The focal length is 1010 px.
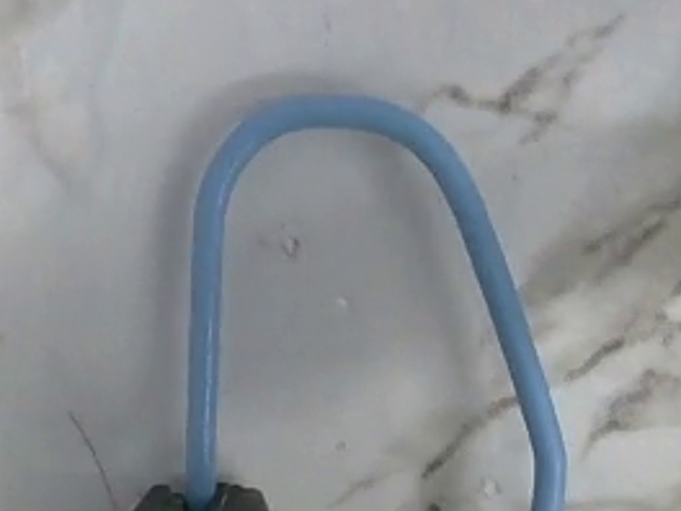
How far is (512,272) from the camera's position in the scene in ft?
0.491

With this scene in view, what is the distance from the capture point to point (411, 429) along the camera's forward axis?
152 millimetres

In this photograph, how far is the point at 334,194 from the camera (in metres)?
0.142

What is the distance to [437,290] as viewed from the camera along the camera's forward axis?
14.8 cm

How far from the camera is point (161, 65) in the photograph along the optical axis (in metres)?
0.134

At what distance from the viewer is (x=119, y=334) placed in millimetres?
140

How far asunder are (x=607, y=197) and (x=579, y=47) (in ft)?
0.070

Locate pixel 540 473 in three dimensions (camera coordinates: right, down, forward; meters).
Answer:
(0.031, 0.034, 0.156)

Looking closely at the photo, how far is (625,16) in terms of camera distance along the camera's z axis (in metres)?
0.145

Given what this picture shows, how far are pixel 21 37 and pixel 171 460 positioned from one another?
0.062 meters

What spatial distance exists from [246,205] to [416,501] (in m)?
0.053

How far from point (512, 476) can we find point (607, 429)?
1.6cm

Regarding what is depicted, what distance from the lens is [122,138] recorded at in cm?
13.5

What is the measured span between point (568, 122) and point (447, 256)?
0.081 feet

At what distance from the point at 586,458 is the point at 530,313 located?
0.026m

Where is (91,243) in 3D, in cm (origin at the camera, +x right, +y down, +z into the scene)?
(-3.4, -0.2, 13.7)

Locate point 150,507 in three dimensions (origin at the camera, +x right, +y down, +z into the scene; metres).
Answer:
(-0.024, 0.032, 0.126)

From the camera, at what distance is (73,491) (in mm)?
143
